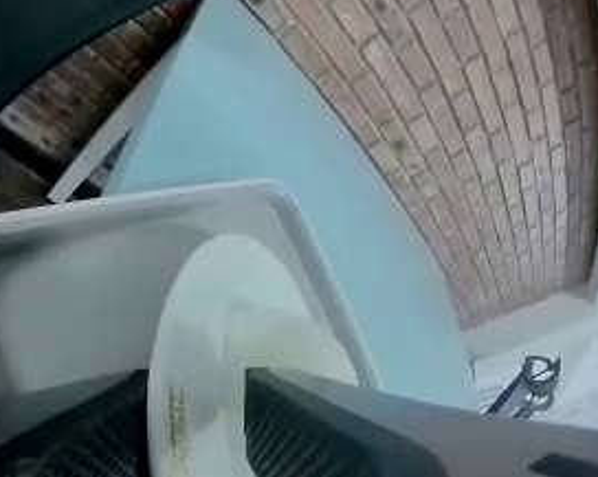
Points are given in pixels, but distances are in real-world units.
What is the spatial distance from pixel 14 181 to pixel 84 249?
956mm

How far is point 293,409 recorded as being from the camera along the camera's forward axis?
0.08 meters

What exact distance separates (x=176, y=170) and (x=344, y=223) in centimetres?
27.5

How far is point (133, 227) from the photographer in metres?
0.12

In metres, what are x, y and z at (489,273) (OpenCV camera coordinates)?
(0.862, 0.163, 1.497)

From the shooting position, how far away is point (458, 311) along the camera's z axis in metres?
1.78

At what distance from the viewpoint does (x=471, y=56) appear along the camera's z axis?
2.303 feet

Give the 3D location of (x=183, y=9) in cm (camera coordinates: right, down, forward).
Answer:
(-20.5, -45.6, 54.1)

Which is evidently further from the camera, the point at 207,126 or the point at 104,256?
the point at 207,126

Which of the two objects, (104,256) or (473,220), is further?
(473,220)

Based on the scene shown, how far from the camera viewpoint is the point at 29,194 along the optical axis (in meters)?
0.75

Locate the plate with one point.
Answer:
(229,398)

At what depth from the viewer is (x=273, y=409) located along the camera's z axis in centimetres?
9.1

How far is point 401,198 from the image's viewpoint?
1047 mm

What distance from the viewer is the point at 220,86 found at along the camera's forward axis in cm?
29.5

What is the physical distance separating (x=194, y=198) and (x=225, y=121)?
142 mm

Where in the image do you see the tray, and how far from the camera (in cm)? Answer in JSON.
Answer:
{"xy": [45, 289], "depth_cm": 8.4}

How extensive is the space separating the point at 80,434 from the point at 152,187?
13.5 centimetres

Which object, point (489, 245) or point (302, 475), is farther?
point (489, 245)
